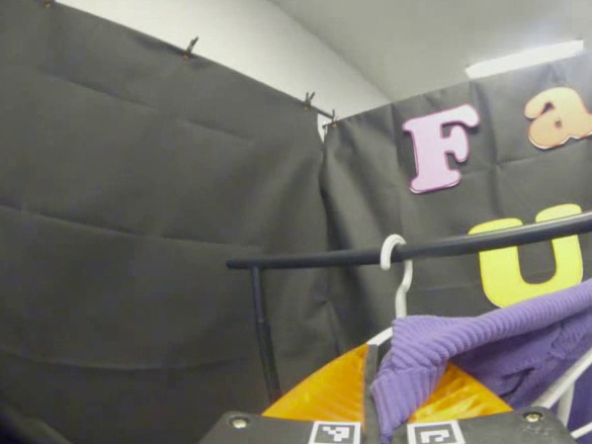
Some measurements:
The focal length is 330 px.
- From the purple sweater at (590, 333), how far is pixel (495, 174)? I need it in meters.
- 0.820 m
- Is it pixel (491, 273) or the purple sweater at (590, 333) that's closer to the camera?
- The purple sweater at (590, 333) is closest.
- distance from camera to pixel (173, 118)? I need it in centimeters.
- About 92.1 cm.
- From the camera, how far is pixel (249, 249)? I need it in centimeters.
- It's roughly 98.4 cm from the lens.
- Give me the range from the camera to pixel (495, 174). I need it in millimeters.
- It's 783 mm away.
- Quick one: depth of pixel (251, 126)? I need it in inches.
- 44.3 in or so.
